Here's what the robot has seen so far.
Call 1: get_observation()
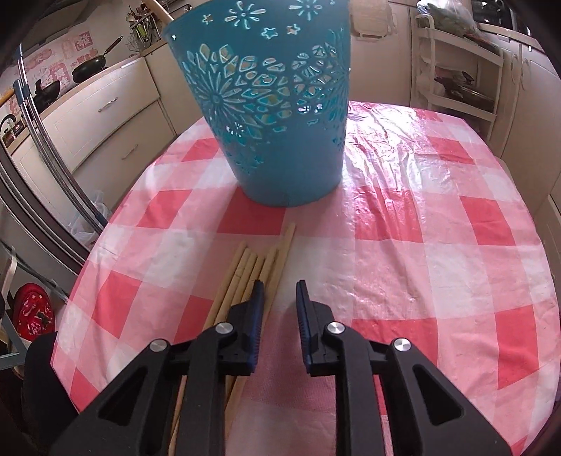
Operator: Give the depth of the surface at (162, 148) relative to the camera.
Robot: The depth is 122.4cm.
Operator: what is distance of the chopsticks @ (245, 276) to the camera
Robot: It's about 14.1cm away.
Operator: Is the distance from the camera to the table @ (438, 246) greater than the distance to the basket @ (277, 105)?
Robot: yes
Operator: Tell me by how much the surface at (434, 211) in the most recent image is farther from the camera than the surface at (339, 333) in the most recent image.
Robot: Something like 6.9cm.
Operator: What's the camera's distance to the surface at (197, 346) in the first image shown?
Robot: Somewhere near 6.6cm.
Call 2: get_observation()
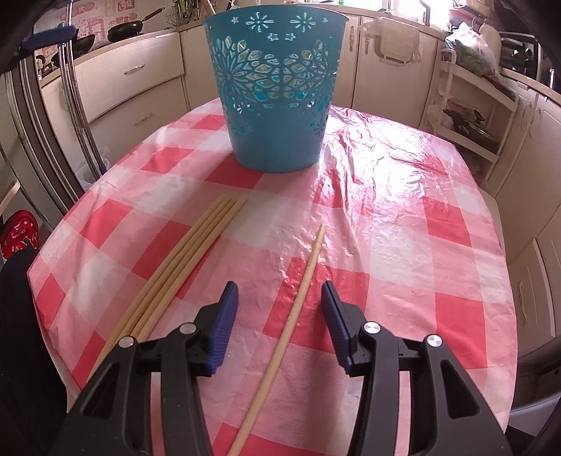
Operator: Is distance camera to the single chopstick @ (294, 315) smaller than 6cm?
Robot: no
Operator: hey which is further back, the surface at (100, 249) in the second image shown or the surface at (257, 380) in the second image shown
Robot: That's the surface at (100, 249) in the second image shown.
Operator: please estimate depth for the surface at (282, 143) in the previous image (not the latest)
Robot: I'd say 12.5cm.
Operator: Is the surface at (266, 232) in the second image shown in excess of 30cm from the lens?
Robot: no
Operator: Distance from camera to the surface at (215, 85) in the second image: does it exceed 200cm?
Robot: no
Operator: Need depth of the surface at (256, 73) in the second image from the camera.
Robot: Somewhere near 12.5cm.
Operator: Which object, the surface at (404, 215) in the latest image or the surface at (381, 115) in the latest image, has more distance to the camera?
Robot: It would be the surface at (381, 115) in the latest image.
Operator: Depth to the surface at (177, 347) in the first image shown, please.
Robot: Its depth is about 7.0cm.
